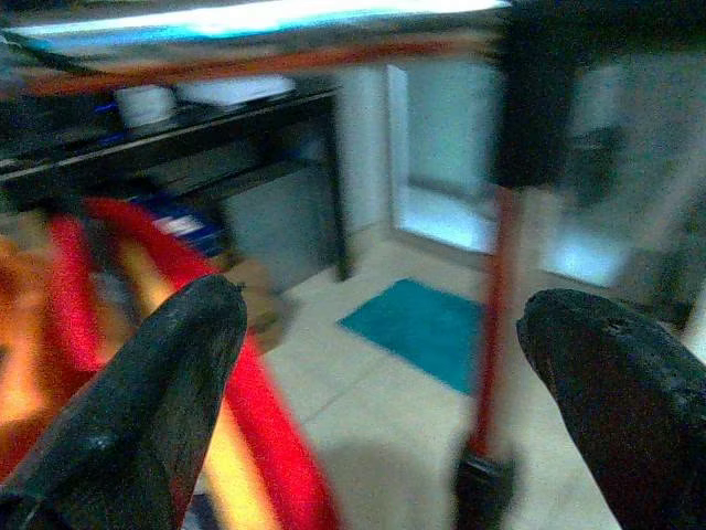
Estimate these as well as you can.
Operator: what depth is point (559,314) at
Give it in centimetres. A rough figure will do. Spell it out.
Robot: nine centimetres
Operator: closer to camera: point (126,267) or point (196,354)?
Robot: point (196,354)
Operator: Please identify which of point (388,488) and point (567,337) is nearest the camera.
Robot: point (567,337)
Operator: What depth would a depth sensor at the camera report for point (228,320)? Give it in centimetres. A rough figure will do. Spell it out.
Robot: nine centimetres
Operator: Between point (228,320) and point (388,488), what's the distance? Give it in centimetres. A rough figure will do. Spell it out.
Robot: ninety centimetres
